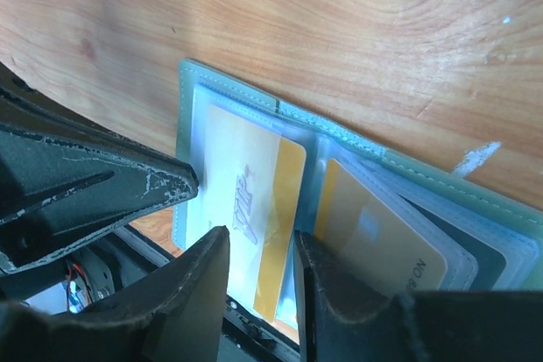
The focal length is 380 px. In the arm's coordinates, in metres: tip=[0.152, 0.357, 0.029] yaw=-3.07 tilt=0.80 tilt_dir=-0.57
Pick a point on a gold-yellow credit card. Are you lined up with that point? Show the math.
Gold-yellow credit card: at (255, 160)
Going straight down, the gripper lands at: (273, 227)
Error right in the image ≈ -0.010 m
Error up in the image ≈ 0.026 m
Image right, in the arm's axes = (cos(yaw), sin(yaw)) = (cos(-3.07), sin(-3.07)) = (-0.997, -0.072)
Image up, in the arm's axes = (-sin(yaw), cos(yaw)) = (0.072, -0.997)
Move = error right · image right + error up · image up = -0.010 · (-0.997, -0.072) + 0.026 · (0.072, -0.997) = (0.012, -0.025) m
Goal = tip + move = (0.152, 0.357) + (0.012, -0.025) = (0.164, 0.332) m
Distance to move = √(0.012² + (-0.025)²) = 0.028 m
Lined up (within 0.02 m)? 0.028 ≥ 0.02, so no
